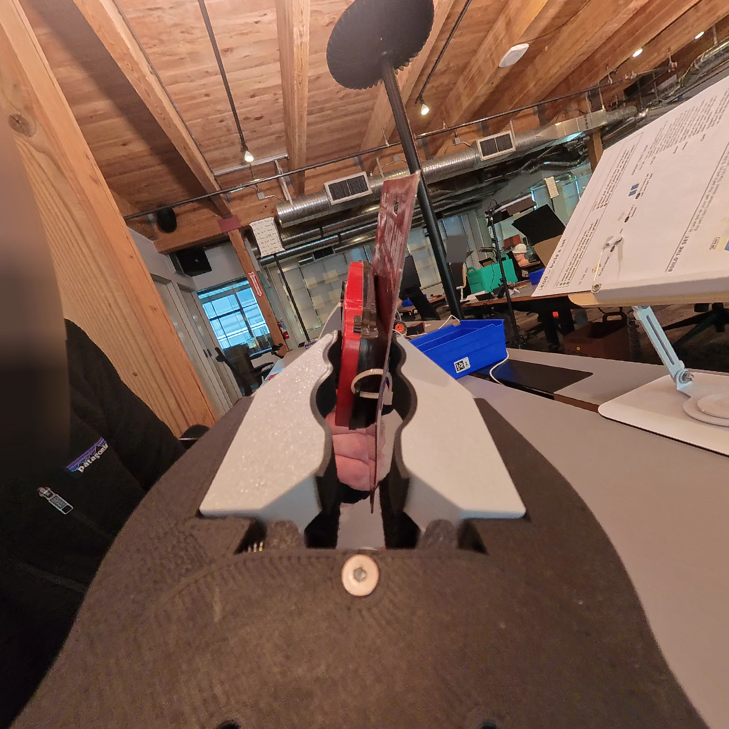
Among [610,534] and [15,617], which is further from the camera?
[610,534]

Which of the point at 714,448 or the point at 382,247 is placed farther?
the point at 714,448

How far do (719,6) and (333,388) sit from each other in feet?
23.891

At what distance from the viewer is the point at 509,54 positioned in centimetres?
340.1

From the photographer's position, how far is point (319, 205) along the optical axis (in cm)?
472.7

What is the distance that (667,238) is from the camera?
36.3 centimetres

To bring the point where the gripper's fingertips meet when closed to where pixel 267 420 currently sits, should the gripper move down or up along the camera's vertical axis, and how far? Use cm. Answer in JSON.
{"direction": "down", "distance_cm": 3.0}

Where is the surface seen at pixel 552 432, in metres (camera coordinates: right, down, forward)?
(0.269, 0.098, 0.438)

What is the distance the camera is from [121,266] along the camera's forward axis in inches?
30.26

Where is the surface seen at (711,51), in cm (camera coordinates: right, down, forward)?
(486.0, -438.2, 428.1)

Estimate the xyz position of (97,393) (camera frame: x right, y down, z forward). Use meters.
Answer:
(-0.299, 0.033, 0.343)

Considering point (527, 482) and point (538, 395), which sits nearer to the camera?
point (527, 482)

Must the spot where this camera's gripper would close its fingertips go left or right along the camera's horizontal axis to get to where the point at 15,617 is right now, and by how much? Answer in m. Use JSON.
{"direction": "left", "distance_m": 0.244}

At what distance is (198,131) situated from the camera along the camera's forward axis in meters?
3.444

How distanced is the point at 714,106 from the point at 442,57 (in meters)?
4.739

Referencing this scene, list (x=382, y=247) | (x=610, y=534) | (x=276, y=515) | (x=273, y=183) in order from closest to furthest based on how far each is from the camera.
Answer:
(x=276, y=515) → (x=382, y=247) → (x=610, y=534) → (x=273, y=183)

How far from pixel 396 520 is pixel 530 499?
332mm

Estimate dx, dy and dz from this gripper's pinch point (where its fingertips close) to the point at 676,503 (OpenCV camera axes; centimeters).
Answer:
(28.3, 14.1, 12.6)

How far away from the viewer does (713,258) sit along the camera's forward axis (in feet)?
1.020

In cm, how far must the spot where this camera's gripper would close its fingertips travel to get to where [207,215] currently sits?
582.5

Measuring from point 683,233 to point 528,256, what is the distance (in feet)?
16.712

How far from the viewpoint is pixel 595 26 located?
356.3 cm

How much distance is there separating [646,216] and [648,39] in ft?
20.855

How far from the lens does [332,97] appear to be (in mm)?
3653

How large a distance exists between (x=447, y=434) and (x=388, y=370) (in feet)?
0.176

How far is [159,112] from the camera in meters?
2.574

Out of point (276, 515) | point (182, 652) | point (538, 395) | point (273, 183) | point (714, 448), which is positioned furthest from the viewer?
point (273, 183)
